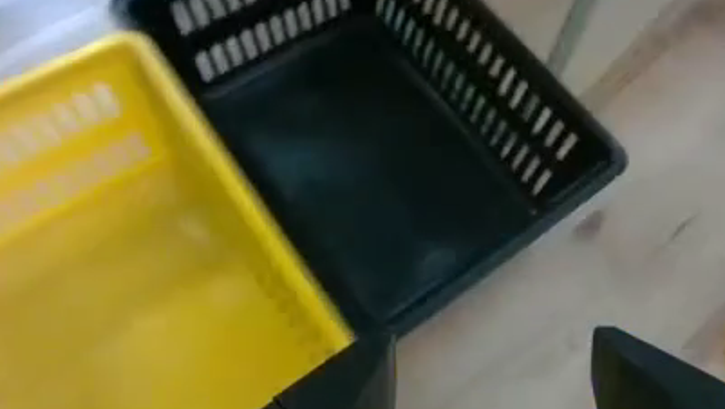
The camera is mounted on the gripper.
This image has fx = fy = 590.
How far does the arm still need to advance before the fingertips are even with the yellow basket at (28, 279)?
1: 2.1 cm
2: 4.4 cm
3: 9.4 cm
3

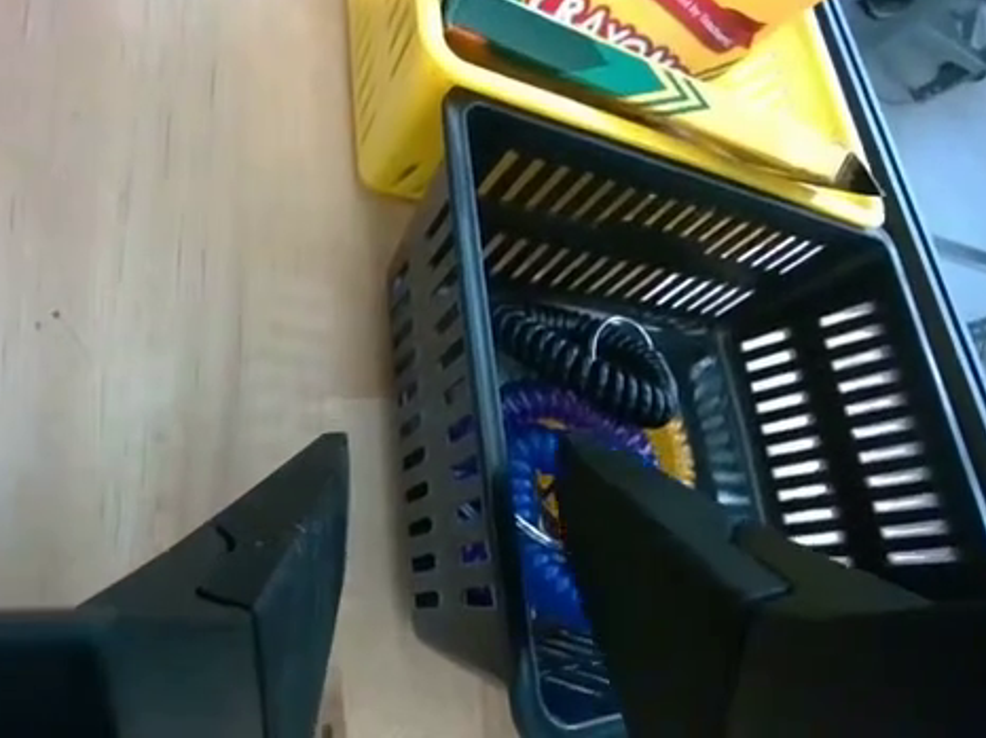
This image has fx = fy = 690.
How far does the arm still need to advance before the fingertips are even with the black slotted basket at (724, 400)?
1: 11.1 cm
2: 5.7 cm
1

